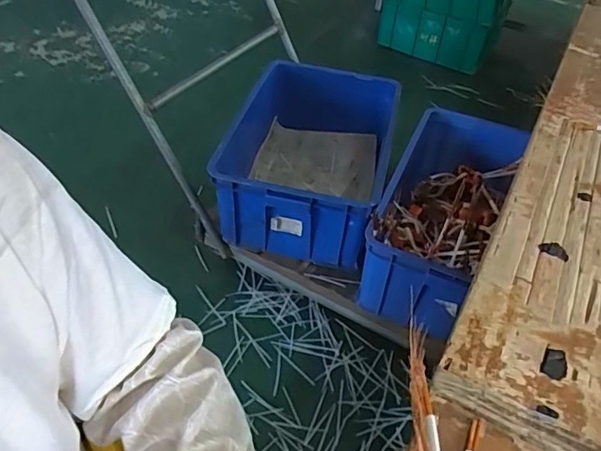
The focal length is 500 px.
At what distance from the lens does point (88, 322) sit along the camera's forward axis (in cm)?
32.2

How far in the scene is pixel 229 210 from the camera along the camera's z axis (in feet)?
4.16

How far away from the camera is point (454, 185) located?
1401mm

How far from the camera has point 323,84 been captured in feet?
5.34

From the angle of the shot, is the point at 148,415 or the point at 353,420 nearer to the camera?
the point at 148,415

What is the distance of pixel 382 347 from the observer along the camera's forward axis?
1321mm

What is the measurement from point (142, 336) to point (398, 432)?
943 millimetres

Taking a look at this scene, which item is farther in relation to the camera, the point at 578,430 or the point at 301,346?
the point at 301,346

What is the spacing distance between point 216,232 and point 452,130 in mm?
743

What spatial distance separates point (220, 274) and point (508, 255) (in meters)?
1.03

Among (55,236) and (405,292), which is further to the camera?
(405,292)

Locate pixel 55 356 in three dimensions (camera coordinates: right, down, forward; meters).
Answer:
(-0.147, 0.079, 0.306)

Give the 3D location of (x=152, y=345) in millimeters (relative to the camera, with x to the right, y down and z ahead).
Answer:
(-111, 91, 383)

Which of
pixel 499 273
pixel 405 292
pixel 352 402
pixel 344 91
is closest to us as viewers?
pixel 499 273

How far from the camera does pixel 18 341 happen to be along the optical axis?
0.880ft

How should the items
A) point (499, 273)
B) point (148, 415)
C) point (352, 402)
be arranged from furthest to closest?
point (352, 402) > point (499, 273) > point (148, 415)

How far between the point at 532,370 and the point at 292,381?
33.86 inches

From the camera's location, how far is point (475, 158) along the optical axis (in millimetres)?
1460

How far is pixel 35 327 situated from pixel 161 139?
3.246 ft

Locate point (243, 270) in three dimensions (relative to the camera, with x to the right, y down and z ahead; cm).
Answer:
(-16.4, 13.0, 145.9)

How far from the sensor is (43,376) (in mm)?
297

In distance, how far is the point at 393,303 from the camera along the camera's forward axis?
114.7cm

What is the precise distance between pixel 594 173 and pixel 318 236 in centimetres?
67.6
